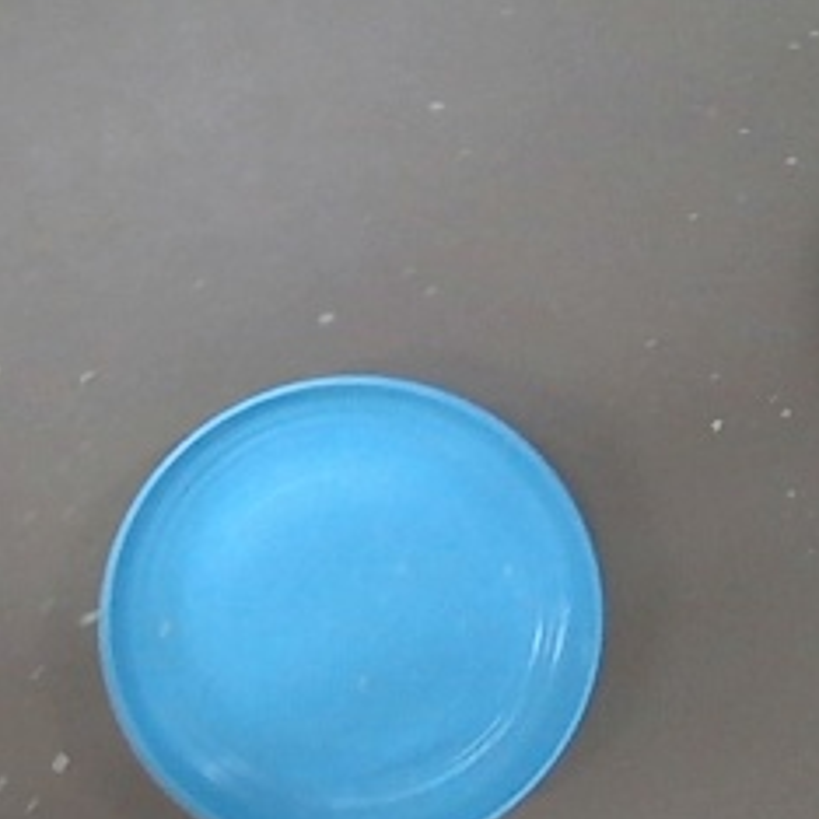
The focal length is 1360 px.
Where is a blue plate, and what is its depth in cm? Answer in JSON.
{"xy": [348, 582], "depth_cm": 55.3}
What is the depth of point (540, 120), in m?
0.528
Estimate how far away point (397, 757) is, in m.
0.564
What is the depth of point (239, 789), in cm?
56.2
